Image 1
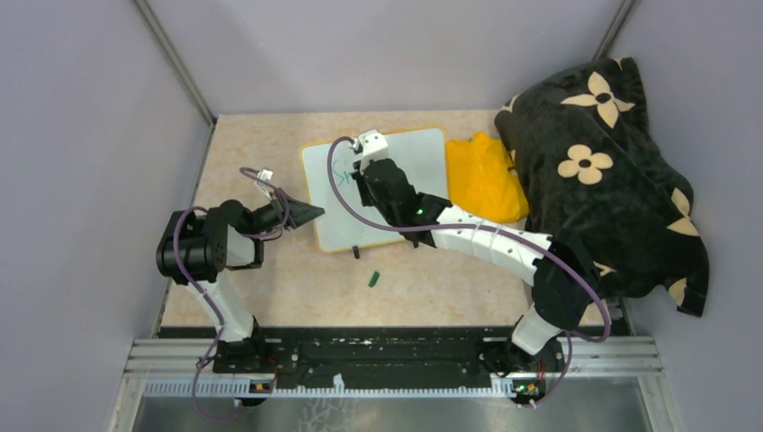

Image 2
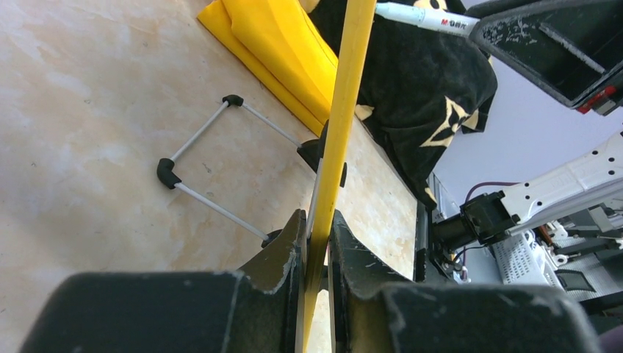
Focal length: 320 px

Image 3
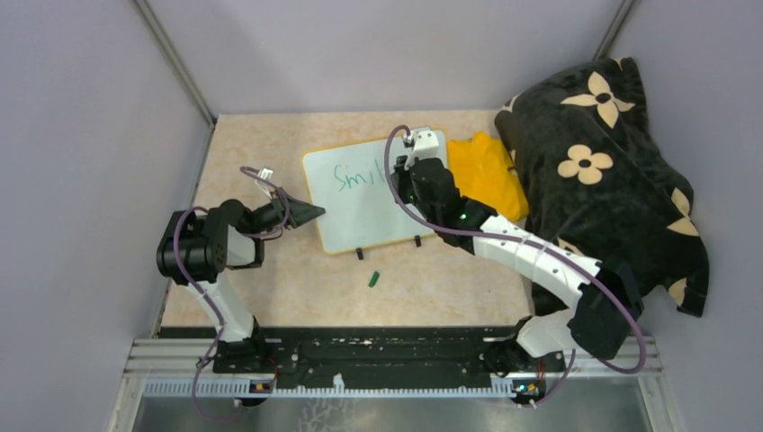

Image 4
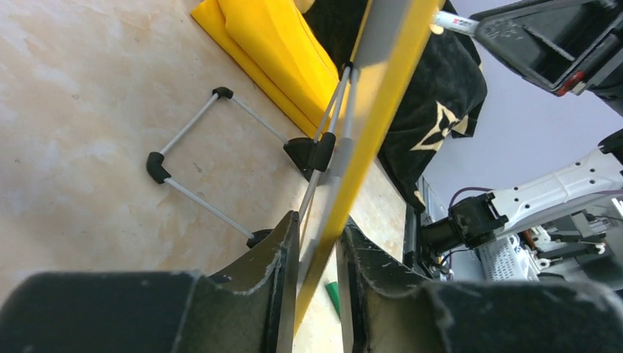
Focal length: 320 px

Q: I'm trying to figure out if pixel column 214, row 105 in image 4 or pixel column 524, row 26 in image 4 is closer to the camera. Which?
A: pixel column 524, row 26 in image 4
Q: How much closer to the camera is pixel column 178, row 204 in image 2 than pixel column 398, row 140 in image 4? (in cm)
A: 40.7 cm
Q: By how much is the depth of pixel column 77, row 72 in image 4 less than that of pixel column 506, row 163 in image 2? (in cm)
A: 62.4 cm
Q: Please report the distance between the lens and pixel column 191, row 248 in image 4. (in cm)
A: 23.7 cm
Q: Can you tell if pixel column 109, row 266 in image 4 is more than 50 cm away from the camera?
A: no
